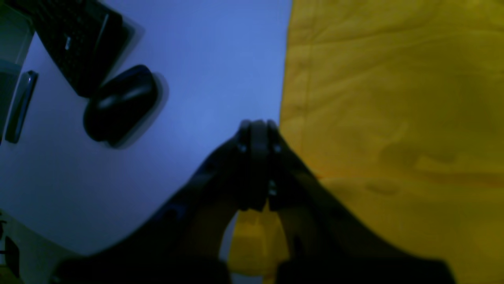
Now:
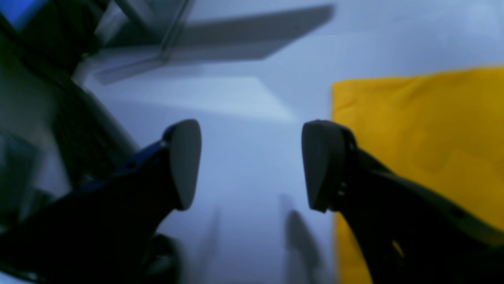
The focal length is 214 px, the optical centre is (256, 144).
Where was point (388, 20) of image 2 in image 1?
out of view
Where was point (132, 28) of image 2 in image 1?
out of view
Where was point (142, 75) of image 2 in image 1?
out of view
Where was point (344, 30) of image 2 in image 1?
out of view
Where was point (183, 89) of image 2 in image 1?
out of view
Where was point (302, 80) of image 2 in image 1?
out of view
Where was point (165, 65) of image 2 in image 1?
out of view
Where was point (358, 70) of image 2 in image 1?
out of view
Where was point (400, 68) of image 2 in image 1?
out of view
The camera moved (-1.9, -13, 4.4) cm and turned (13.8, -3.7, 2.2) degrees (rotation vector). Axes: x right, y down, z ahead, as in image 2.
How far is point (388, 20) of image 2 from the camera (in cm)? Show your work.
In image 1: out of view, so can't triangulate
Estimated depth ≈ 21.6 cm
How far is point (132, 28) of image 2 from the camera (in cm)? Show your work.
In image 1: out of view, so can't triangulate
Estimated depth ≈ 54.5 cm
